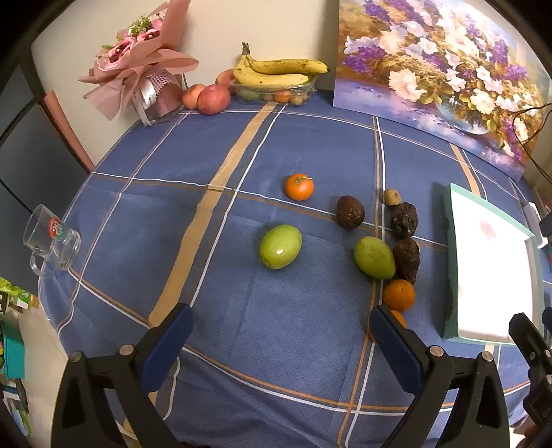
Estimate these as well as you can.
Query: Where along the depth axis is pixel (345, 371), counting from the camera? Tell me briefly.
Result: I'd say 17.3 cm.
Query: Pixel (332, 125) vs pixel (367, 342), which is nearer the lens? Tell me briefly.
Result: Pixel (367, 342) is closer to the camera.
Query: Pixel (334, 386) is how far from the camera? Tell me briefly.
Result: I'd estimate 16.6 cm.
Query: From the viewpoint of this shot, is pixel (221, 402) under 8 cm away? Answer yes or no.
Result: No.
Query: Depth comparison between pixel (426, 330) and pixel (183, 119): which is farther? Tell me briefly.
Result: Pixel (183, 119) is farther.
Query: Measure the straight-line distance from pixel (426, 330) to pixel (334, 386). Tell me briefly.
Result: Around 12.2 cm, point to point.
